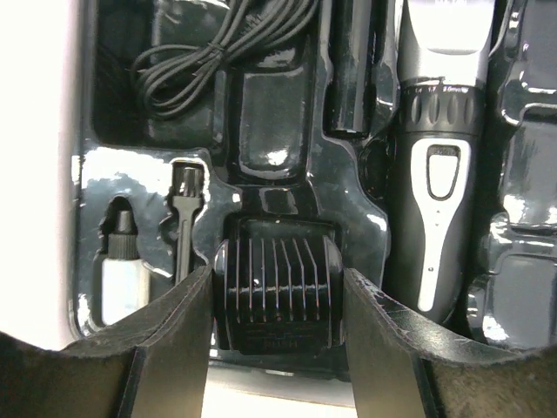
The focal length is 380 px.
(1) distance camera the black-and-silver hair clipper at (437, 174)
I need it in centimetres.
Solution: 15.6 centimetres
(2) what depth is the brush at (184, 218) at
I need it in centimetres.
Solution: 16.9 centimetres
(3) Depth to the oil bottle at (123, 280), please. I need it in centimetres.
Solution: 17.4 centimetres
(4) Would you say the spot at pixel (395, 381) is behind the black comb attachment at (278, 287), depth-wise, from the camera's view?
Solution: no
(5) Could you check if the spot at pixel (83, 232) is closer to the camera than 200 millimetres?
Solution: yes
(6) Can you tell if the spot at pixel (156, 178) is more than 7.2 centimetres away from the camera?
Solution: yes
